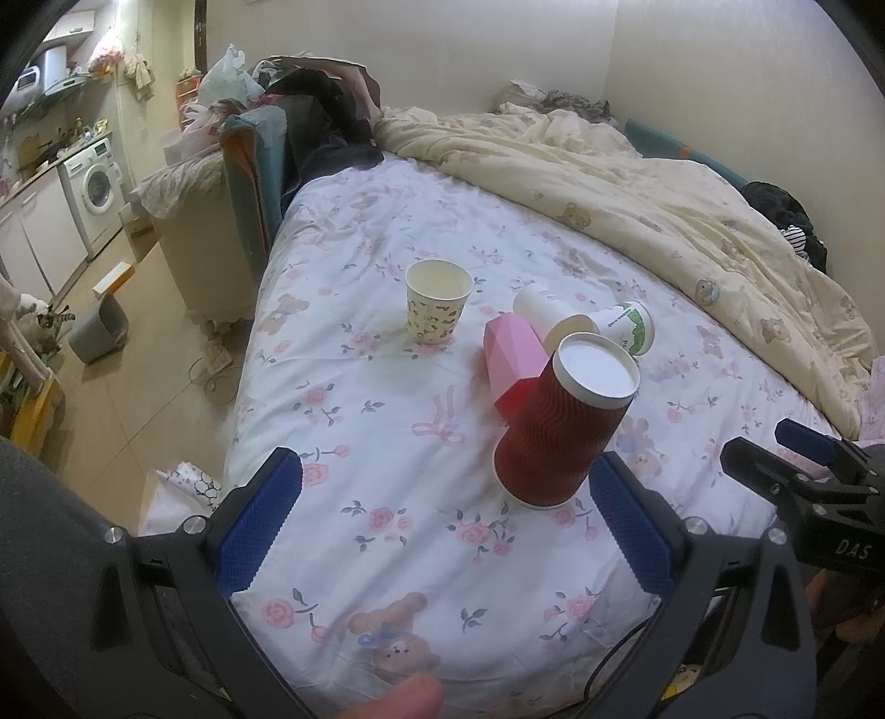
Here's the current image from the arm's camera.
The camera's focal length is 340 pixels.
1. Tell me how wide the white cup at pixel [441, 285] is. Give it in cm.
5.7
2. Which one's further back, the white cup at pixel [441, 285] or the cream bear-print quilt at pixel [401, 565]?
white cup
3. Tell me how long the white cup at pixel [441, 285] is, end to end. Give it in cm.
9.1
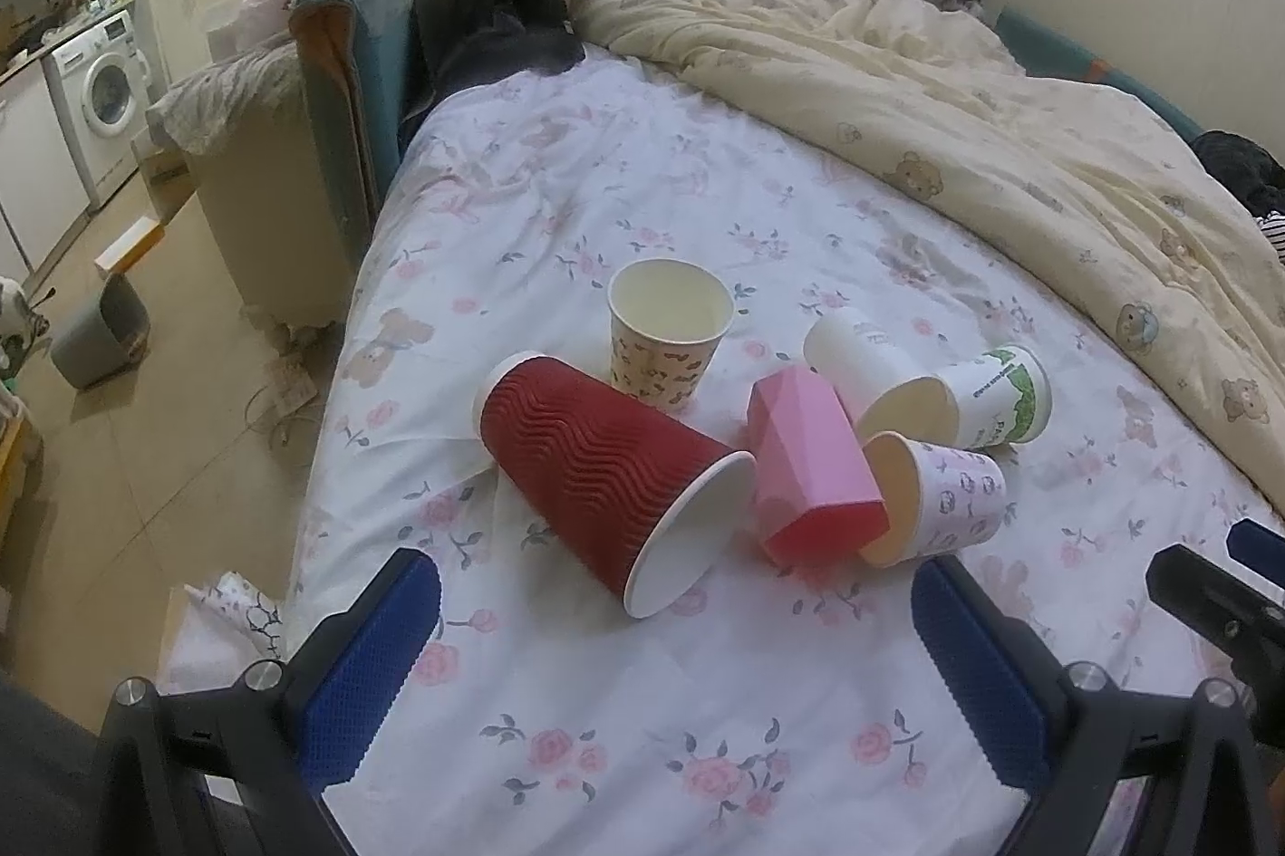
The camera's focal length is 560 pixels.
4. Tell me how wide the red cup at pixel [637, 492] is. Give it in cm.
7.2
